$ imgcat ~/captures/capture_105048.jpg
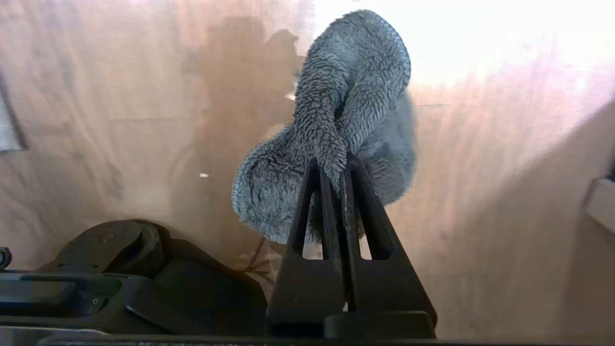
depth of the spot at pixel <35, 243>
about 57.5 cm
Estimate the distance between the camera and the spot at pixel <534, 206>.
about 51.7 cm
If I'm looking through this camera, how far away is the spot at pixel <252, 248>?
about 55.8 cm
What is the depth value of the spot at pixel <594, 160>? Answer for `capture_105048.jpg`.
about 48.1 cm
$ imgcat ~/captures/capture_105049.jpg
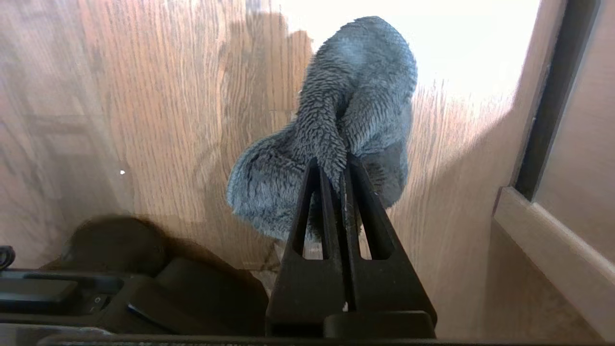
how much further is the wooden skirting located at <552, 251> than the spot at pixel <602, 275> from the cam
about 6.8 cm
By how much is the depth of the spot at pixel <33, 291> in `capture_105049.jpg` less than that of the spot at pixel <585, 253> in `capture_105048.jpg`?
20.3 cm
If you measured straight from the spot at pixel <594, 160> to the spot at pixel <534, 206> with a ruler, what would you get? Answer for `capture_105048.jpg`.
about 10.9 cm
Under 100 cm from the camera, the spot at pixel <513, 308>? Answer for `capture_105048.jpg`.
yes
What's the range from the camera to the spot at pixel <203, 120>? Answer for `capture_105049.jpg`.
about 46.7 cm
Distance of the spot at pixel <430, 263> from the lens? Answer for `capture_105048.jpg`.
about 56.4 cm
